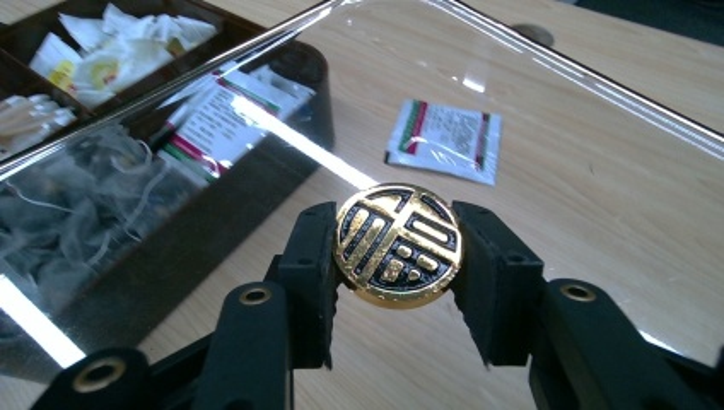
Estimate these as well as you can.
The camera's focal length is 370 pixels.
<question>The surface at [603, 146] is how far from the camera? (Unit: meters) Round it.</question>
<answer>0.29 meters</answer>
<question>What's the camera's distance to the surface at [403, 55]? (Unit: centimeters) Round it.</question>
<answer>36 centimeters</answer>
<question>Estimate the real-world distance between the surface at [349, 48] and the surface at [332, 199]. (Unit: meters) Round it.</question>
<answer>0.18 meters</answer>
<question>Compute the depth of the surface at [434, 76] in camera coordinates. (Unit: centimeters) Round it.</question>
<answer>34 centimeters</answer>
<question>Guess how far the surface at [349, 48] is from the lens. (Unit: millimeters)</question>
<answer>368 millimeters</answer>
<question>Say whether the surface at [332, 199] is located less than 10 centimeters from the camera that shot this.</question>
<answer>No</answer>
